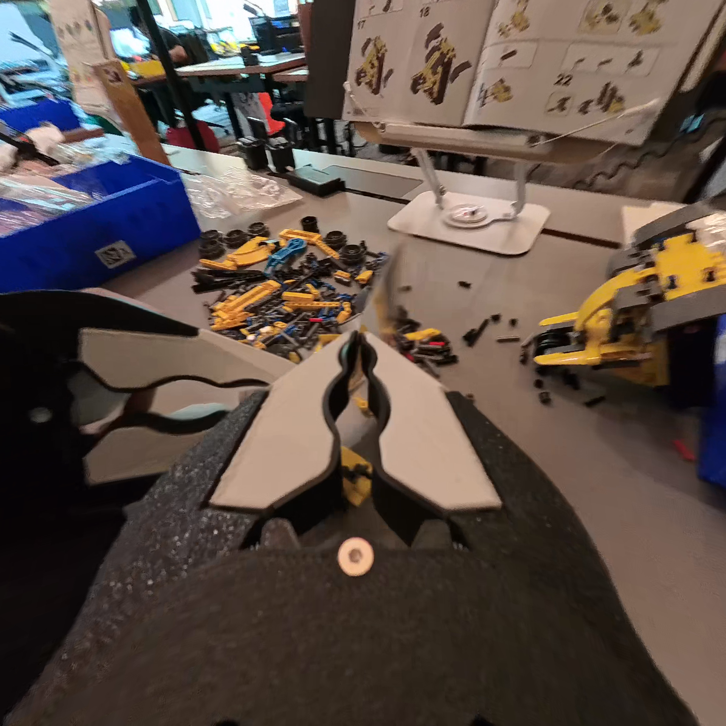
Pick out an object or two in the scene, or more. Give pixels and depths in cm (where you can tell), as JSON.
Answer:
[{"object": "partly built yellow model", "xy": [628, 314], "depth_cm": 22.4}, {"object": "white stand", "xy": [499, 233], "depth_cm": 46.3}, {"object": "blue bin", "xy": [98, 228], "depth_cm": 43.3}, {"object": "thin clear plastic sheet", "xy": [382, 290]}]

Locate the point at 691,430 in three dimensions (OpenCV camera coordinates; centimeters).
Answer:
(26.6, 5.5, 24.6)

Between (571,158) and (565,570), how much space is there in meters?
0.406

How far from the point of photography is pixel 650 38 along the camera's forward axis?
9.95 inches

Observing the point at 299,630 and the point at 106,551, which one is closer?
the point at 299,630

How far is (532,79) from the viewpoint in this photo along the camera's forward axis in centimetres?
29.4

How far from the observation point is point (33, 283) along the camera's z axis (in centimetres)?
41.1

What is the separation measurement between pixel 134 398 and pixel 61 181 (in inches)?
24.37

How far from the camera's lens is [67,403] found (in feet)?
0.406

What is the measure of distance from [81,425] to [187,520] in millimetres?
116

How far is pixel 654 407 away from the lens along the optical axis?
0.859ft

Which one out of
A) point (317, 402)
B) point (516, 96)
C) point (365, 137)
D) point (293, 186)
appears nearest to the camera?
point (317, 402)

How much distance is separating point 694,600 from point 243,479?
27.5 cm

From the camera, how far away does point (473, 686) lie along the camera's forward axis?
1.54 inches

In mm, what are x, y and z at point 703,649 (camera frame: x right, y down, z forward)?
(187, 157, 167)

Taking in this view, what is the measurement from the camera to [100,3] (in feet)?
13.487

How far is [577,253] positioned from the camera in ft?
1.371

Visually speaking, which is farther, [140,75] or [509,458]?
[140,75]
